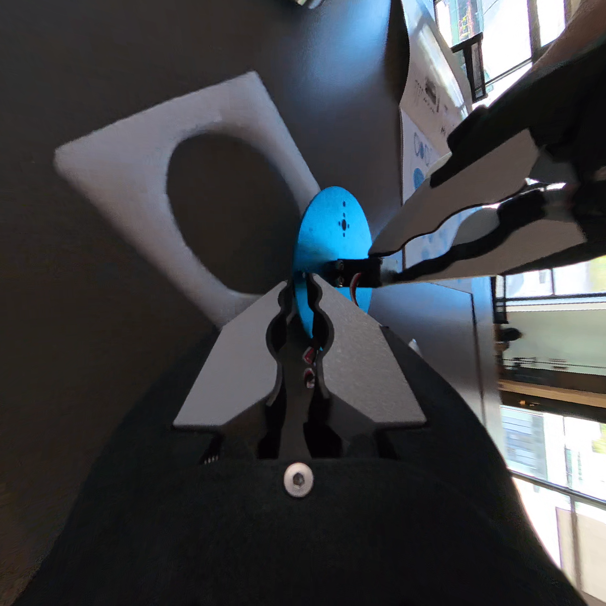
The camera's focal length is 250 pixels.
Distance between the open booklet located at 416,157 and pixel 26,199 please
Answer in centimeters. 37.6 centimeters
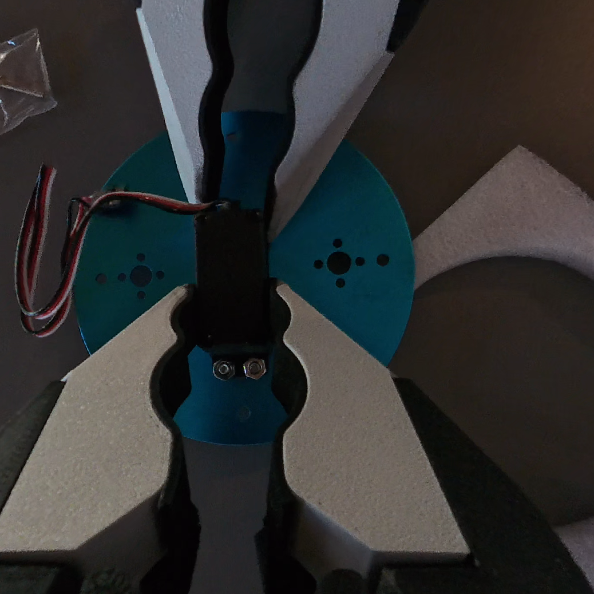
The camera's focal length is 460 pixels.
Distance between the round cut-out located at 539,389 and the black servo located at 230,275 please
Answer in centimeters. 11.5 centimeters
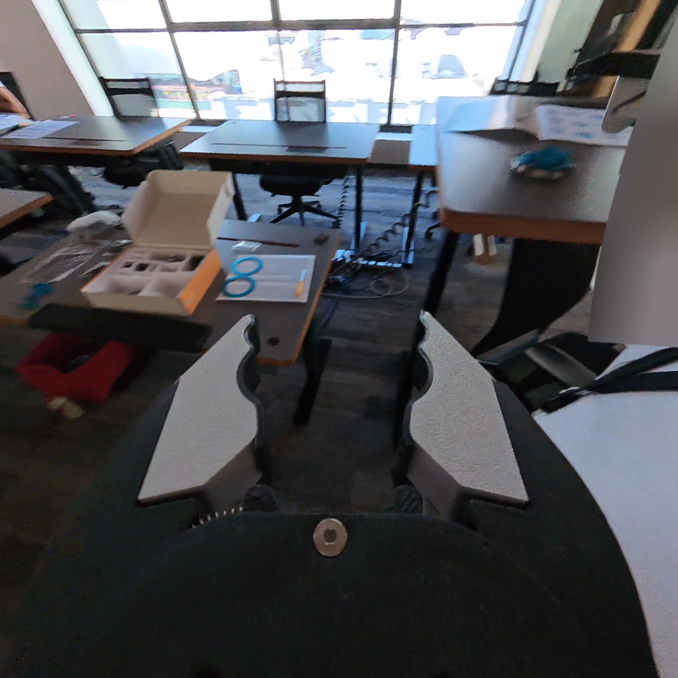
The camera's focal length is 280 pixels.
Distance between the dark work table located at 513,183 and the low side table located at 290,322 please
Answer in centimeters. 66.1 centimeters
